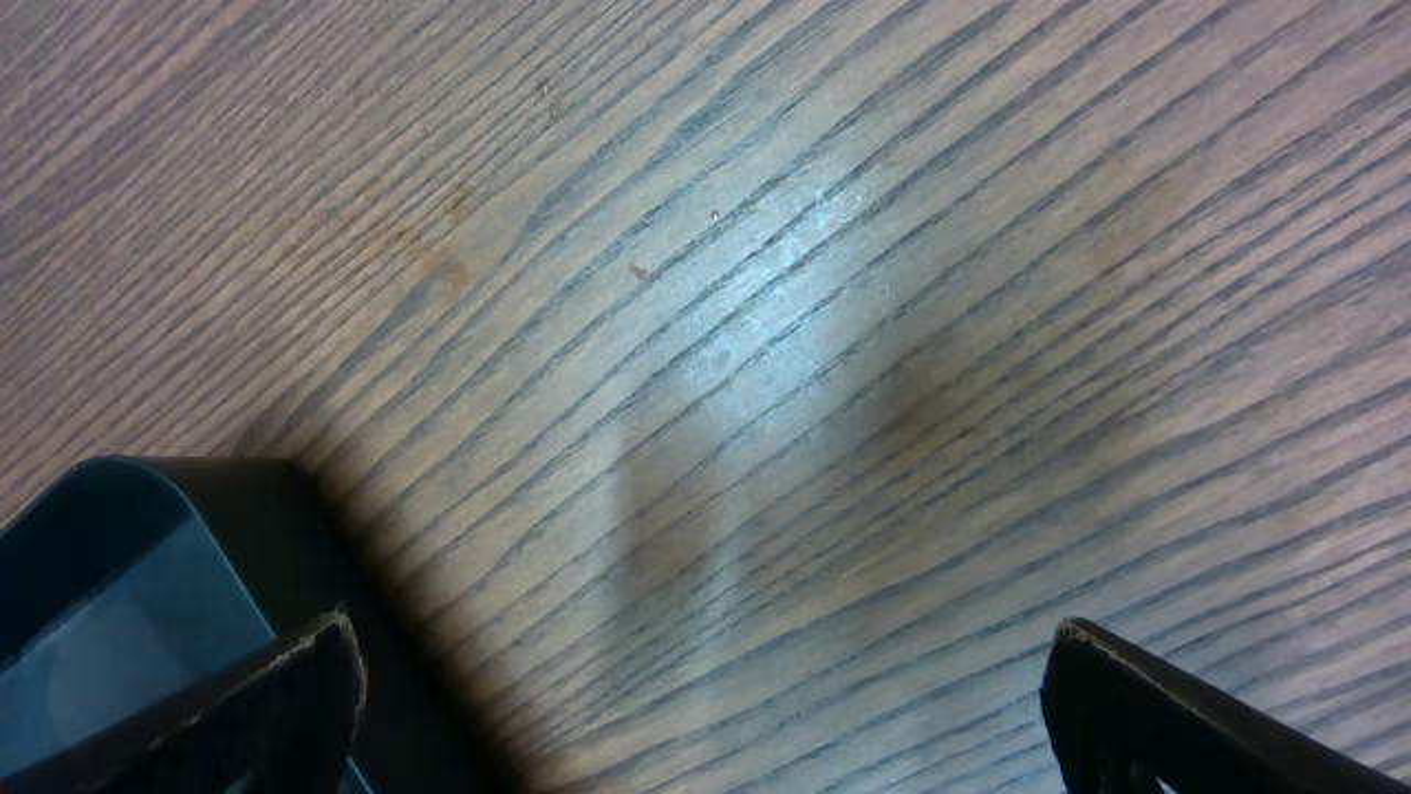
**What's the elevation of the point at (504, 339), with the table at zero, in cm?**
0.0 cm

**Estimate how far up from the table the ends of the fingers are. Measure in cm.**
7.6 cm

